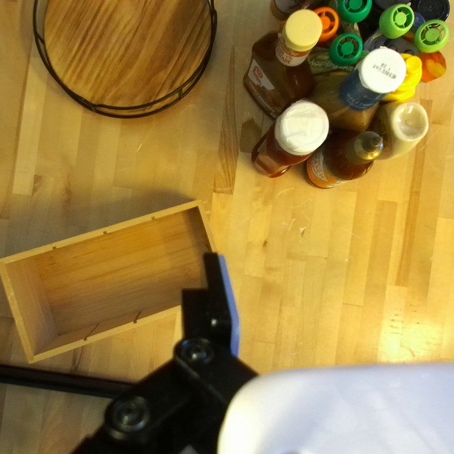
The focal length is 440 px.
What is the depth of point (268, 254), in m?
0.61
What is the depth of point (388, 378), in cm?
7.8
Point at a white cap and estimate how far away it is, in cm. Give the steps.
Location: (302, 122)
Edge pixels: (282, 148), (321, 108)
Size in the image = sqrt((321 - 282)**2 + (148 - 108)**2) = 56 px
Actual size ~ 5.8 cm
Depth = focal length * actual size / size in the image = 440 * 5.8 / 56 = 45.6 cm
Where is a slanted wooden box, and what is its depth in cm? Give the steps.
Location: (95, 283)
Edge pixels: (12, 312), (213, 250)
Size in the image = sqrt((213 - 12)**2 + (312 - 250)**2) = 210 px
Actual size ~ 26.5 cm
Depth = focal length * actual size / size in the image = 440 * 26.5 / 210 = 55.5 cm
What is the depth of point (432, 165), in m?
0.61
